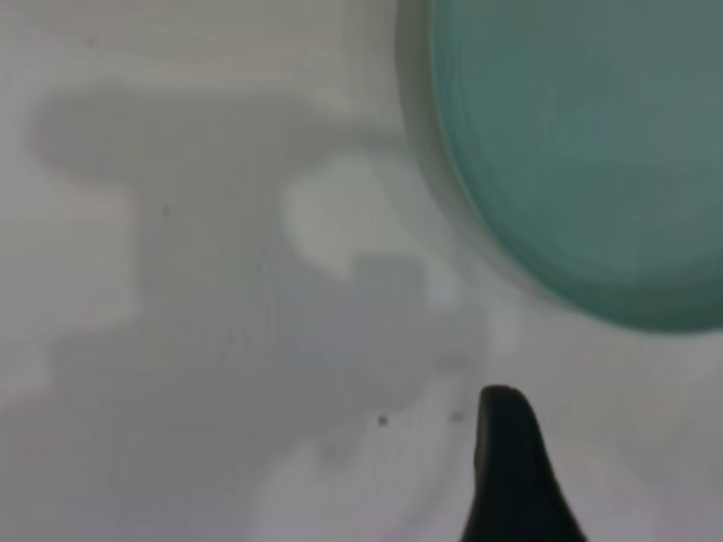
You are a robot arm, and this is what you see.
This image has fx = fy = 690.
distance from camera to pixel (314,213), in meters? 0.243 m
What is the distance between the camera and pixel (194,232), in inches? 9.2 in
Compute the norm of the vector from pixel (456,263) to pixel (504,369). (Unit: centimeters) 4.7 cm
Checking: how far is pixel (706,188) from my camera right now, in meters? 0.276 m
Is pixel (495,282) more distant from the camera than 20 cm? yes
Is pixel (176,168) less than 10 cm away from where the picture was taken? no
